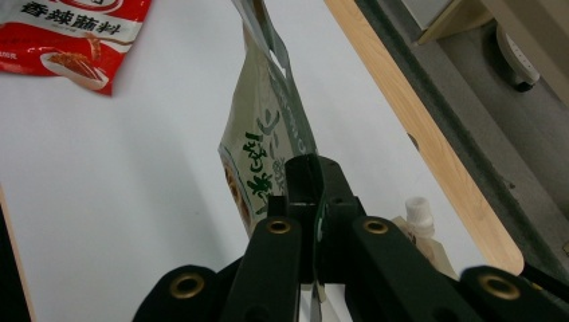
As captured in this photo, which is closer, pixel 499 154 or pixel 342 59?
pixel 342 59

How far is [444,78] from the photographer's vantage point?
1.458 metres

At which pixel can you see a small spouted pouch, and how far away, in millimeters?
(419, 224), 220 millimeters

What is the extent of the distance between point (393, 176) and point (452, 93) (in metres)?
1.272

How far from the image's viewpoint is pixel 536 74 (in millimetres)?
1514

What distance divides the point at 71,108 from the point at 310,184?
0.362 metres

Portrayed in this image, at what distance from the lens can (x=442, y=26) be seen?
1433mm

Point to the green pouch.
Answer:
(265, 144)

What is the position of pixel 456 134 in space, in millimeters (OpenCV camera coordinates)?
(802, -120, 1344)

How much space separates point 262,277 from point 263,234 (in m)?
0.014

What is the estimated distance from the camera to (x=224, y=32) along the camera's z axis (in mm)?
432

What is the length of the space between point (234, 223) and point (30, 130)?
0.244 m

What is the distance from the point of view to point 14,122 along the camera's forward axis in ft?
1.032

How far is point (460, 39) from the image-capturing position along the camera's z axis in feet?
5.266

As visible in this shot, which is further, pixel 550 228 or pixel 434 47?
pixel 434 47

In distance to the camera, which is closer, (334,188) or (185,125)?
(334,188)

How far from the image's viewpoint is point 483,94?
4.890ft

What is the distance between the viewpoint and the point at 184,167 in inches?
13.60

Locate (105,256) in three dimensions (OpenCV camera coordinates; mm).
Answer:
(-180, 97, 292)
